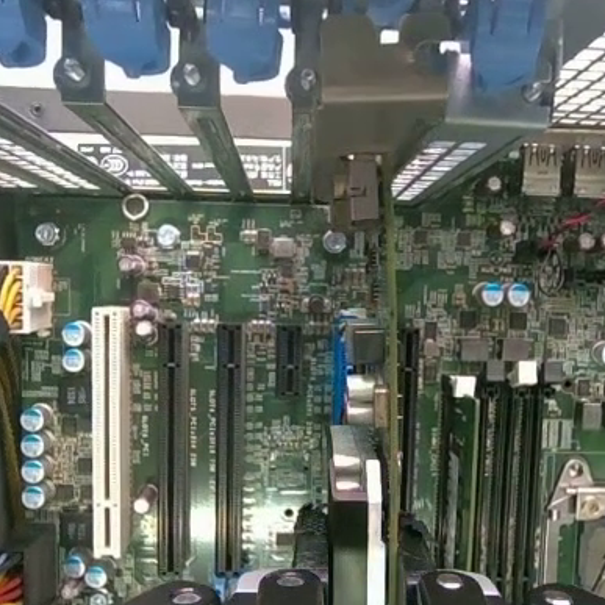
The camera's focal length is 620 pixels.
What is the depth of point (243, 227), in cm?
21.7
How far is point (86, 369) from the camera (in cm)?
21.4
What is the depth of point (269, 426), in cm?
22.3
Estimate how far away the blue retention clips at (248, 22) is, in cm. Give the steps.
Physical size ≈ 1.1 cm
Edge pixels: (205, 22), (278, 23)
Apparent size = √((278 − 205)² + (23 − 22)²) = 73 px
Depth = focal length × physical size / apparent size = 620 × 1.1 / 73 = 9.3 cm
